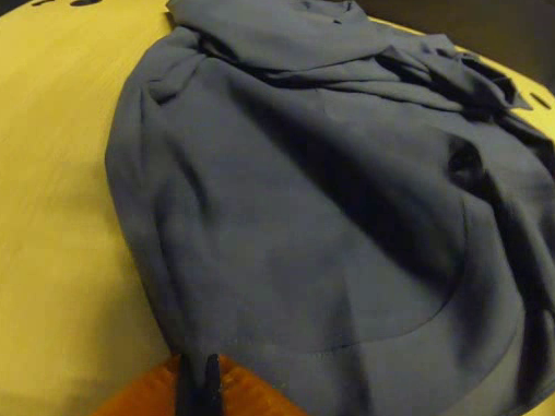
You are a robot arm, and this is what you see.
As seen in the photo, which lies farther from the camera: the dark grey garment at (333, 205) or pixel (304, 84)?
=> pixel (304, 84)
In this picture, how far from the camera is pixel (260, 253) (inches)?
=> 6.9
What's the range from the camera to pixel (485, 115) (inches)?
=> 12.6
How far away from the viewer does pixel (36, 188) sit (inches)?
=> 6.8
